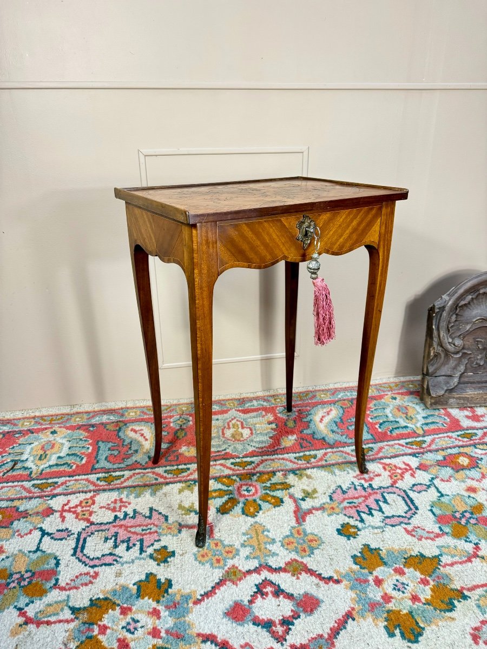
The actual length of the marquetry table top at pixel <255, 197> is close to 0.60 m.
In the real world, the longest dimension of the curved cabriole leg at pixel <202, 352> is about 0.62 m.
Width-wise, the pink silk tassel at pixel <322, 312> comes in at 0.04 m.
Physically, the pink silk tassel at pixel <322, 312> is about 0.14 m in length.
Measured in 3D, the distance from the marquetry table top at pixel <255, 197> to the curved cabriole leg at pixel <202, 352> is 0.35 m.
